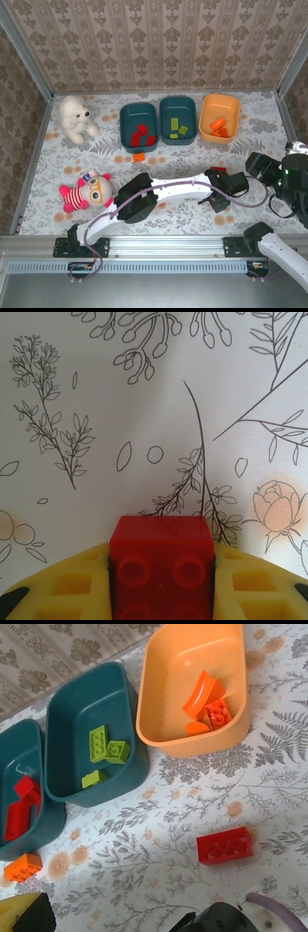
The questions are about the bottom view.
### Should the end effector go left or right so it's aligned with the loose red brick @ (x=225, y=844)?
right

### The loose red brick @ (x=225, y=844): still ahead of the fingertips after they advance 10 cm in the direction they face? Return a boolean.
true

